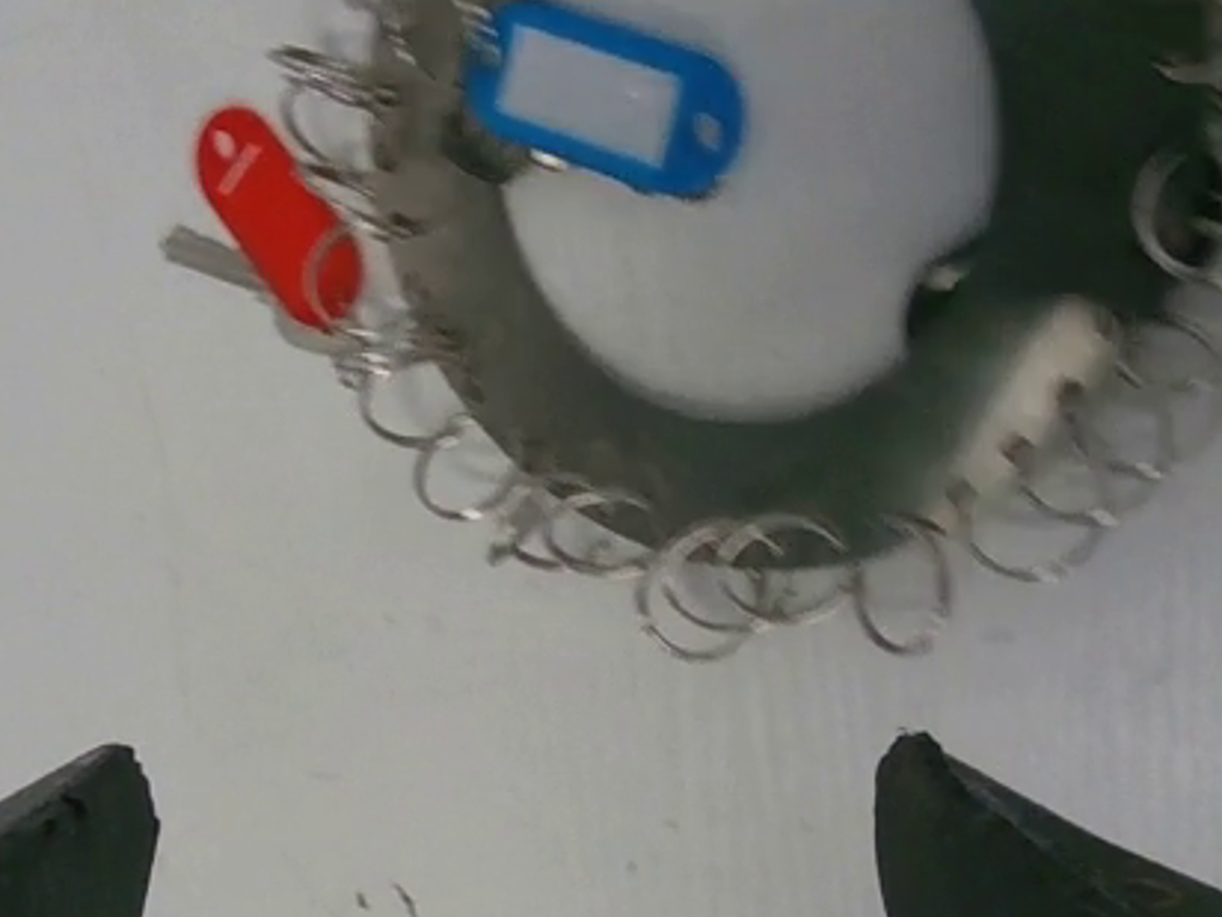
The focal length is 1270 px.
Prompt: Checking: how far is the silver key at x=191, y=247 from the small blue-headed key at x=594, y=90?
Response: roughly 10.7 centimetres

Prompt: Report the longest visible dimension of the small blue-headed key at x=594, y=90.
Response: roughly 4.9 centimetres

